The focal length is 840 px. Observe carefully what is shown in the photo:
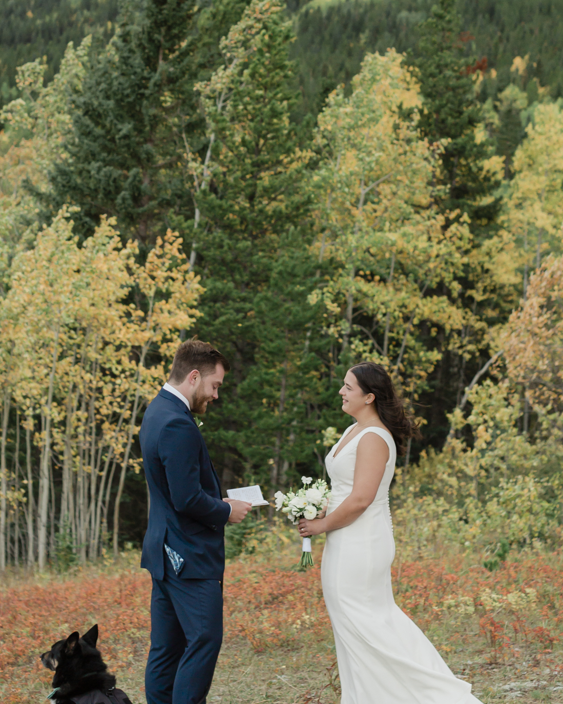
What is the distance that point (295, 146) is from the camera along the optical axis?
74.3 feet

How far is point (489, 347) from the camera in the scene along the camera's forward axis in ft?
88.3

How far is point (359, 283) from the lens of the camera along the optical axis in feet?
74.7

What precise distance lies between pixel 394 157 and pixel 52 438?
12.6 meters

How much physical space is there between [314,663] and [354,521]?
7.28 ft

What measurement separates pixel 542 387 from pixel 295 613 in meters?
7.92

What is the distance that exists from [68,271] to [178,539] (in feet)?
37.0

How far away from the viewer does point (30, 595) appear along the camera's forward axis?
33.0 feet

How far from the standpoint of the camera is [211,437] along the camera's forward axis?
20465 millimetres

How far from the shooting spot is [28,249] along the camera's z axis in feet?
64.8

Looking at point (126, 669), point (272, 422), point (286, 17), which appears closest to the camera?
point (126, 669)

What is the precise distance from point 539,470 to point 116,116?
1377 cm

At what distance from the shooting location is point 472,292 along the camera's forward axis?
86.2ft

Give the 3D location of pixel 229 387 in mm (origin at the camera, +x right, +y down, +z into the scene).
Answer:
(-1388, 935, 22346)

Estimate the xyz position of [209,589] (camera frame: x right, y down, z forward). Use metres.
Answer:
(-0.36, 1.18, 4.14)

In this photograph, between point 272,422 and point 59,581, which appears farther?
point 272,422

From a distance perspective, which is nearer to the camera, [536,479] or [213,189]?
[536,479]

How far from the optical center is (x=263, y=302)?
2043 cm

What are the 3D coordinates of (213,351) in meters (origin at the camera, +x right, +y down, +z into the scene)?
(-0.35, 0.00, 4.32)

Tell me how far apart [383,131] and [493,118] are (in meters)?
20.3

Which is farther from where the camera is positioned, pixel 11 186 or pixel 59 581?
pixel 11 186

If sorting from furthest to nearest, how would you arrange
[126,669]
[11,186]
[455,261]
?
[11,186]
[455,261]
[126,669]

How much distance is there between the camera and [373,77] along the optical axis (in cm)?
2361
